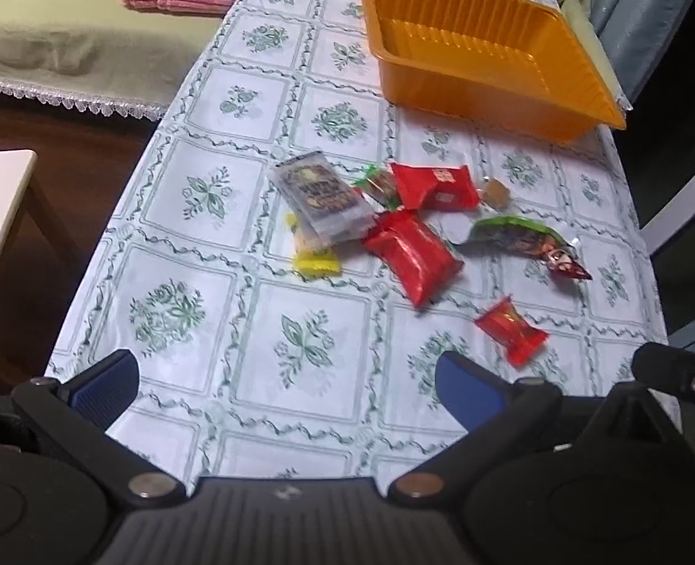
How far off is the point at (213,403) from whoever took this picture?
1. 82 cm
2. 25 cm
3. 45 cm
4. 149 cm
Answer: 2.
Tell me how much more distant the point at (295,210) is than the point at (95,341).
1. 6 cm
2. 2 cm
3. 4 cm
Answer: 1.
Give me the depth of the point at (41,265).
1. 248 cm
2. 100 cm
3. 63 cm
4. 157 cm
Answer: 2.
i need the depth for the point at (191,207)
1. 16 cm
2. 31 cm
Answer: 2.
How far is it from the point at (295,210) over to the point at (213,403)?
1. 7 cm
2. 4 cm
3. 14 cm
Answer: 3.
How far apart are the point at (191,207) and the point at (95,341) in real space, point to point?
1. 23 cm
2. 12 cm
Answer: 2.
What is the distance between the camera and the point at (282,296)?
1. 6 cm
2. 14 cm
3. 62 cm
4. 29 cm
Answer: 4.
